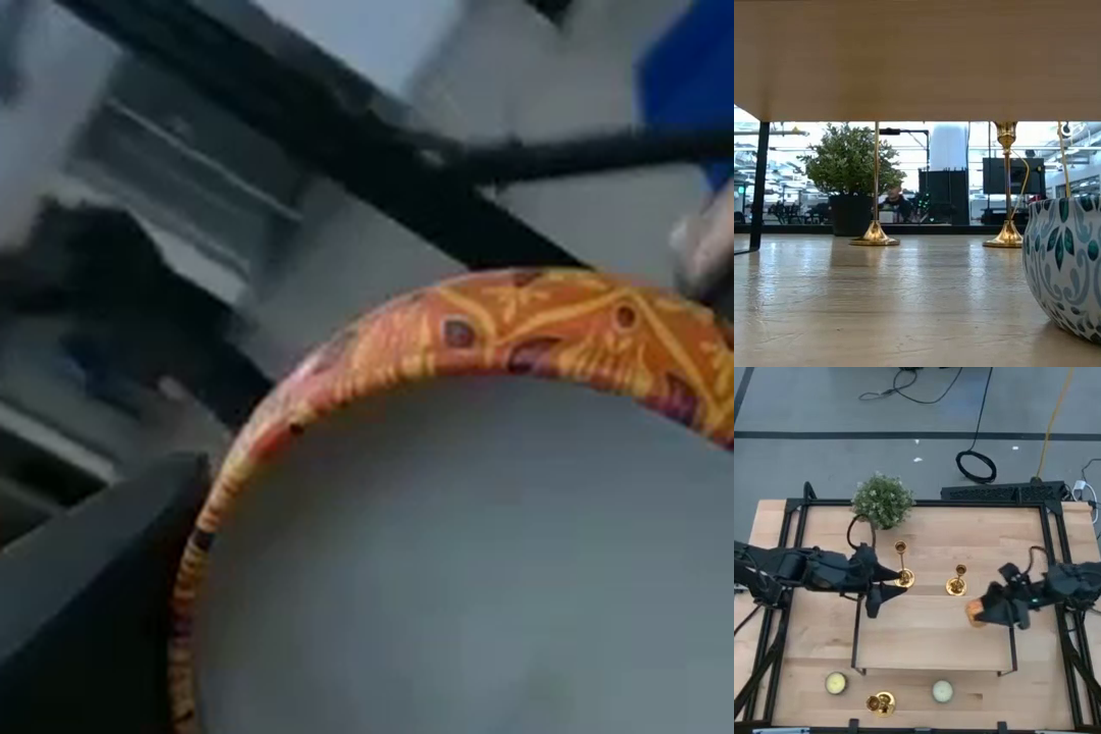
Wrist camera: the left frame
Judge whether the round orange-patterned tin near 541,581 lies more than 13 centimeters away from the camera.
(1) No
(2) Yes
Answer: (1)
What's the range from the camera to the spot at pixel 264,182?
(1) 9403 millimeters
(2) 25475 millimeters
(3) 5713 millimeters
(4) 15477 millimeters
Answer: (3)
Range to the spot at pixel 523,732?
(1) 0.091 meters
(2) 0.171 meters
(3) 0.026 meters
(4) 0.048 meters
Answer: (1)
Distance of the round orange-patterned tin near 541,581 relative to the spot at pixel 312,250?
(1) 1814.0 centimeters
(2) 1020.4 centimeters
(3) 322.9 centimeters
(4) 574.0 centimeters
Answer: (4)
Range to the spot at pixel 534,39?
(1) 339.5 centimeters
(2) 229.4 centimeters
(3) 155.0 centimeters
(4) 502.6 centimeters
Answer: (4)
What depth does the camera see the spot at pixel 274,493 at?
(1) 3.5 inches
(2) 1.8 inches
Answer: (1)
